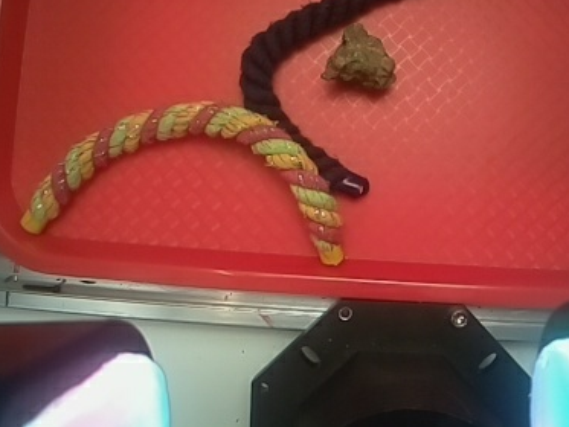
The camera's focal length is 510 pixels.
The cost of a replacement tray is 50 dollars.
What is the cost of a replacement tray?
50 dollars
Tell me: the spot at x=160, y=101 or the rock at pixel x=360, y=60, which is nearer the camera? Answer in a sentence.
Between the spot at x=160, y=101 and the rock at pixel x=360, y=60, the one that comes first in depth is the rock at pixel x=360, y=60.
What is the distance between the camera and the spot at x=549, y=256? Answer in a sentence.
By my estimate, the spot at x=549, y=256 is 10.3 in from the camera.
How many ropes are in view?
Two
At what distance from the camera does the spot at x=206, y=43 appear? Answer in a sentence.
Looking through the camera, the spot at x=206, y=43 is about 11.2 in away.
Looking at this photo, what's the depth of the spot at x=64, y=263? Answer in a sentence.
In this image, the depth of the spot at x=64, y=263 is roughly 11.3 in.
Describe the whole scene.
A red tray with a textured surface holds a multicoloured twisted rope, a dark rope and a brownish rock-like lump. The multicoloured rope curves in an arch and touches the dark one. Below the tray are a pale surface, a black mechanical part and two shiny gripper fingers at the edges.
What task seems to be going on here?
Picking up objects with a gripper
